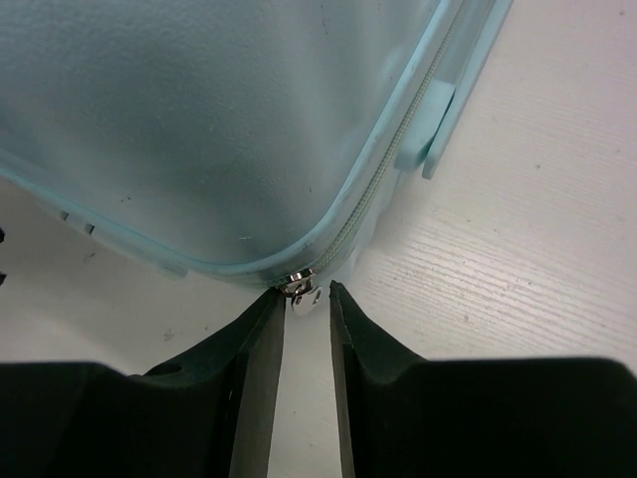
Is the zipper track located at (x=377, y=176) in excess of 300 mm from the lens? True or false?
False.
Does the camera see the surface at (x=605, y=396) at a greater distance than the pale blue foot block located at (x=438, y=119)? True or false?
False.
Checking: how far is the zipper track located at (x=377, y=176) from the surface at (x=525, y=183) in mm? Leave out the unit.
168
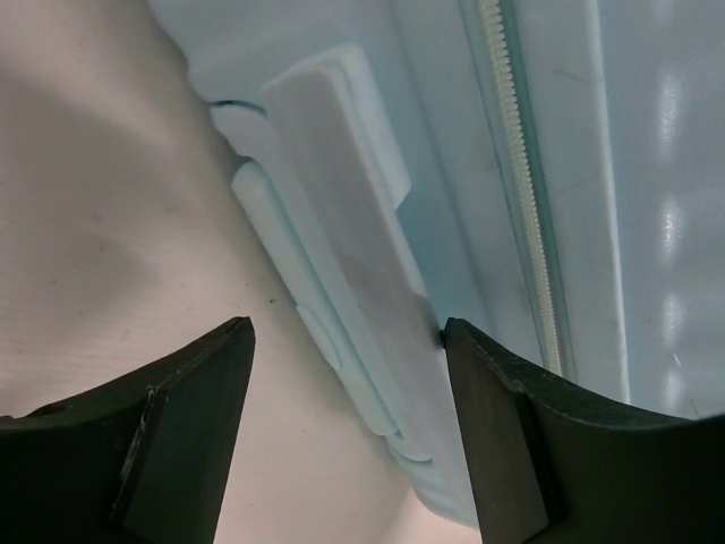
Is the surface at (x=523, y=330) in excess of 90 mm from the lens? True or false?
True.
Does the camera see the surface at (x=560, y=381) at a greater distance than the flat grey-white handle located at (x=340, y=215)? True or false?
False.
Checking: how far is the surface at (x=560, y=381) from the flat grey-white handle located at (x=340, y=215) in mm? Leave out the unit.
75
